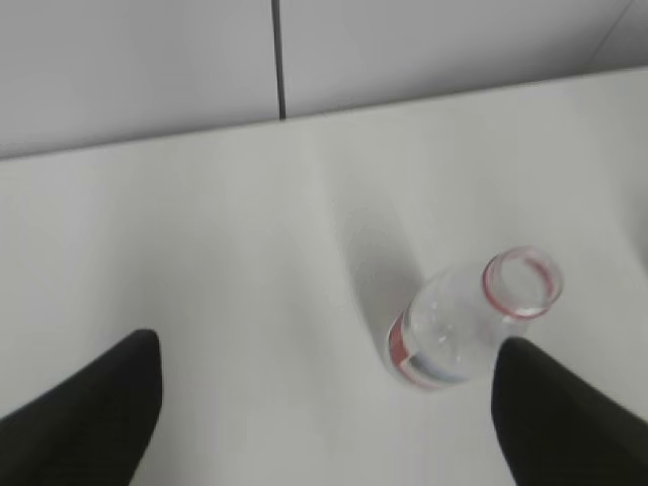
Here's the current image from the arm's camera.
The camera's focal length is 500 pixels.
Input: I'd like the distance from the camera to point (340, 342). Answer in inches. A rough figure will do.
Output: 16
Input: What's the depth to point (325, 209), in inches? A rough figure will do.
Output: 18
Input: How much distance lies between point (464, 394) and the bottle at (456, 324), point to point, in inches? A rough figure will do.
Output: 6
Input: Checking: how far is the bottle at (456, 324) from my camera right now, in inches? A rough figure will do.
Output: 11
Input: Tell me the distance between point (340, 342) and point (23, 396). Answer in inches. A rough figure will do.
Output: 10
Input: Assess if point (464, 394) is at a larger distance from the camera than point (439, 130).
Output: No
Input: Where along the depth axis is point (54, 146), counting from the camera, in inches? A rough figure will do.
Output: 20
